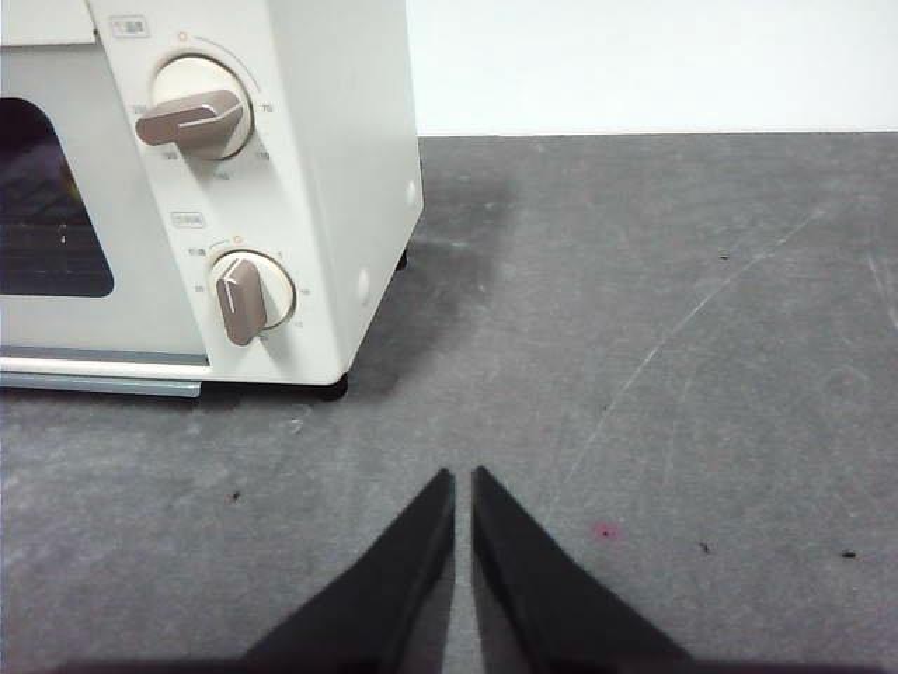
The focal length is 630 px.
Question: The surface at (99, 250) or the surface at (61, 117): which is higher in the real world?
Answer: It's the surface at (61, 117).

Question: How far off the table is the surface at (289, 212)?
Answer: Its height is 0.113 metres.

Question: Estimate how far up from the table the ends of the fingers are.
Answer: The tips are 0.115 metres up.

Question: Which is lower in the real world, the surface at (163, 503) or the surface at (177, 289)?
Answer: The surface at (163, 503) is lower.

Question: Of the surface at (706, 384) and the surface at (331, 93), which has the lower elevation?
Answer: The surface at (706, 384) is lower.

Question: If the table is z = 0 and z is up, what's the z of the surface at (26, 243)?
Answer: Its height is 0.095 metres.

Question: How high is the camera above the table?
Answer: The camera is at 0.208 metres.

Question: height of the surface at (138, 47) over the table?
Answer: It's 0.173 metres up.

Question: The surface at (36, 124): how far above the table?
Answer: Its height is 0.146 metres.

